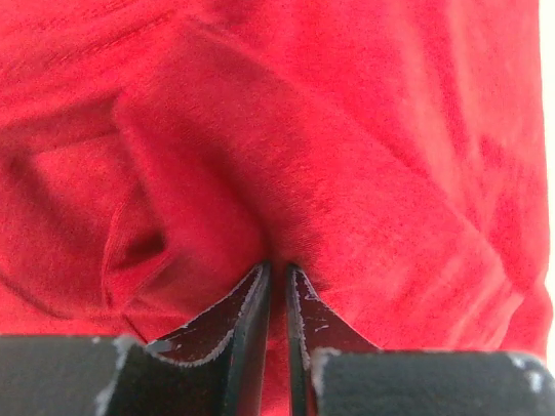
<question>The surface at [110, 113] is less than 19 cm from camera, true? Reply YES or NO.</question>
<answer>YES</answer>
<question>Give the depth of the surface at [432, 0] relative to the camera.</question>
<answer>~13.4 cm</answer>
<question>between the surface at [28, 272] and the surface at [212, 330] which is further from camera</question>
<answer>the surface at [28, 272]</answer>
